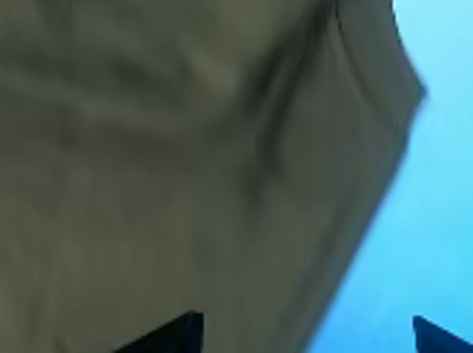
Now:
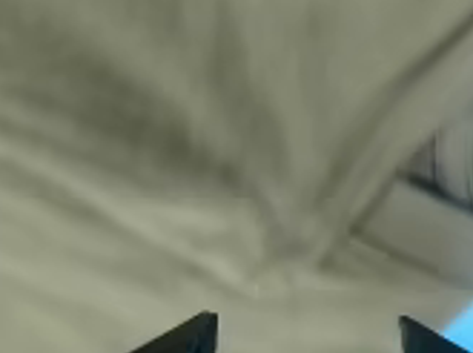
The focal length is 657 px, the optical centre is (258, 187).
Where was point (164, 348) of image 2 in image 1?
on the gripper
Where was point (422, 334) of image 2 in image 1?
on the gripper
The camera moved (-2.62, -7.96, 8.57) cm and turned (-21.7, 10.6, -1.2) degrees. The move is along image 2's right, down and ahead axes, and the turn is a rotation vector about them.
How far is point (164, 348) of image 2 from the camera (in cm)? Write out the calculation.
In image 1: it moves with the camera, so can't triangulate
Depth ≈ 13.6 cm
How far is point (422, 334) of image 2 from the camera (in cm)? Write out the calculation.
In image 1: it moves with the camera, so can't triangulate
Depth ≈ 14.7 cm
